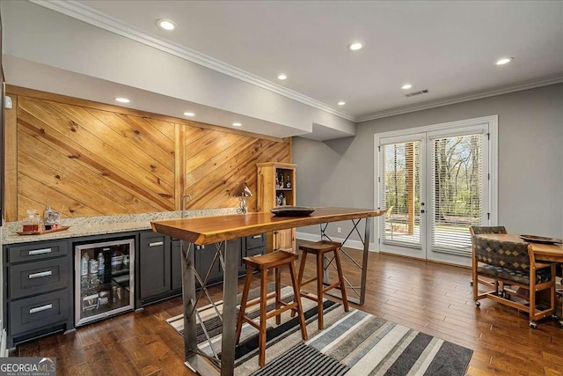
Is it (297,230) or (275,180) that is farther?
(297,230)

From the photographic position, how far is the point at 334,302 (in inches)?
121

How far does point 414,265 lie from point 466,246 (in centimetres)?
90

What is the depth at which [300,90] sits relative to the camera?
418 centimetres

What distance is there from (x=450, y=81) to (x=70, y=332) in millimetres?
5509

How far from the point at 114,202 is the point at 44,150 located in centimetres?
90

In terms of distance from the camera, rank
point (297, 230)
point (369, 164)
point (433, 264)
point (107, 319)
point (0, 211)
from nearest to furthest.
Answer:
1. point (0, 211)
2. point (107, 319)
3. point (433, 264)
4. point (369, 164)
5. point (297, 230)

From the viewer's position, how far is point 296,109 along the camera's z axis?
4410 mm

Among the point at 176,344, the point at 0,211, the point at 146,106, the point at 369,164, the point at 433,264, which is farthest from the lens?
the point at 369,164

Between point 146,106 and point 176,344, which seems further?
point 146,106

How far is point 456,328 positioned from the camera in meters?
2.51

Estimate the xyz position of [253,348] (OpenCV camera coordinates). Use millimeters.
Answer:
(-233, 1348, 2203)

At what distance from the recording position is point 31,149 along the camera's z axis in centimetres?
278

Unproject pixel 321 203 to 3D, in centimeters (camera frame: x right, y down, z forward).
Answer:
(99, 39, 650)

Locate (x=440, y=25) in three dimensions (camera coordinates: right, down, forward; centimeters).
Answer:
(152, -156, 251)

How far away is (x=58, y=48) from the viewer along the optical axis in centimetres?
218

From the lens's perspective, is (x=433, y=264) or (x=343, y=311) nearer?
(x=343, y=311)

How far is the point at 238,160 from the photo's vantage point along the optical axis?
485 centimetres

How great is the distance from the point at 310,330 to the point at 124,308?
6.61 feet

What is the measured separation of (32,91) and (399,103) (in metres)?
5.26

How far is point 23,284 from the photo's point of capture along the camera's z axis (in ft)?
7.34

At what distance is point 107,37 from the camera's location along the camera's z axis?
7.92 feet

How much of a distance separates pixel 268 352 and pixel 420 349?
127cm
